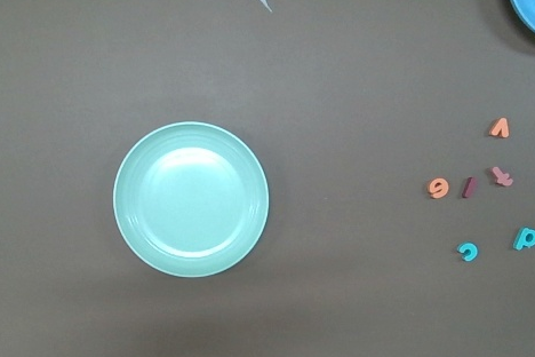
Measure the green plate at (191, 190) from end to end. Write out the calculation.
Actual span ≈ 19.6 cm
Endpoints: (113, 199), (268, 199)
Apparent span = 268 - 113 = 155 px
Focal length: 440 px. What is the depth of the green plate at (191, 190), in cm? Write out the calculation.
Depth = focal length × actual span / apparent span = 440 × 19.6 / 155 = 55.6 cm
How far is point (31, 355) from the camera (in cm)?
61.0
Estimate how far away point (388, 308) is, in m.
0.609
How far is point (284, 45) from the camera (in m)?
0.563
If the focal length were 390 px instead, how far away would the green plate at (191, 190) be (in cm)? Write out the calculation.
Depth = focal length × actual span / apparent span = 390 × 19.6 / 155 = 49.3 cm
